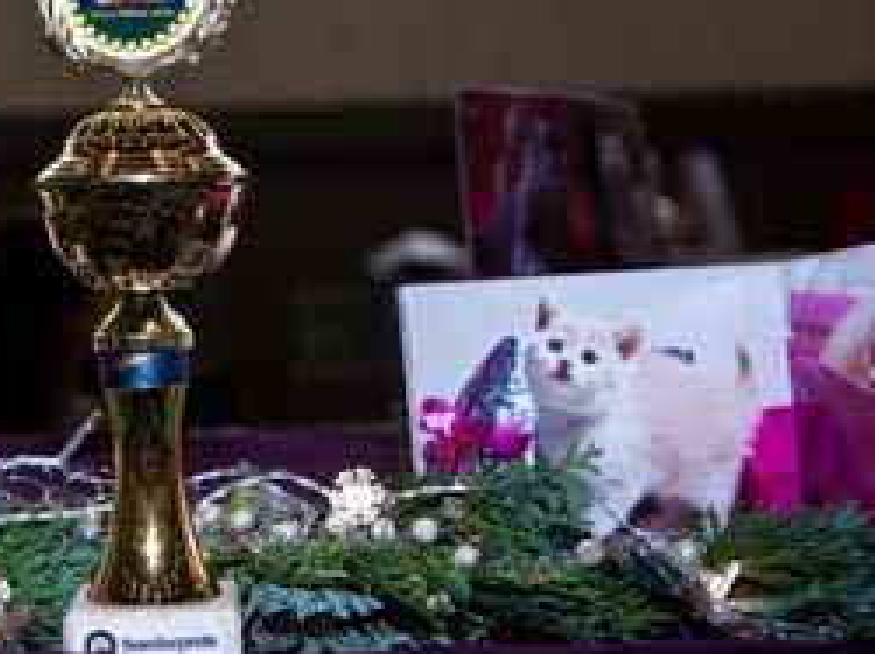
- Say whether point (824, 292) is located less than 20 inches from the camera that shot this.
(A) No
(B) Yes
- A
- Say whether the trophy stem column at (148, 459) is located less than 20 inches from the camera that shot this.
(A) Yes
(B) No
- B
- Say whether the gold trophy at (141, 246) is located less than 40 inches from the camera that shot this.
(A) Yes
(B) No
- A
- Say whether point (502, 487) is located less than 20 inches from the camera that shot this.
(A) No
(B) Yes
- A
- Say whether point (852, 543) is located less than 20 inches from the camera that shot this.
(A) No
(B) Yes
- A
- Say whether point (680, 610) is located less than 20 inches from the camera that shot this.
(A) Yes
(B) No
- B
